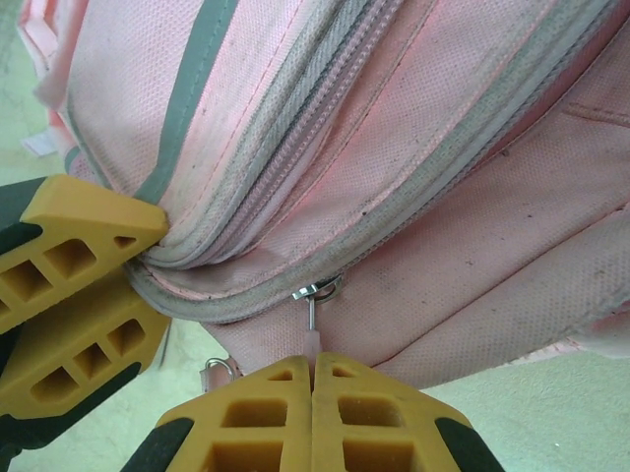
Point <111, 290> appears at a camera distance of 0.13 metres.
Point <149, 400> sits 0.31 metres from the camera.
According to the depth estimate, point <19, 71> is 0.54 metres from the camera.
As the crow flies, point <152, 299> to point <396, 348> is 0.08 metres.
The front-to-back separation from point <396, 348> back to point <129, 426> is 0.23 metres.
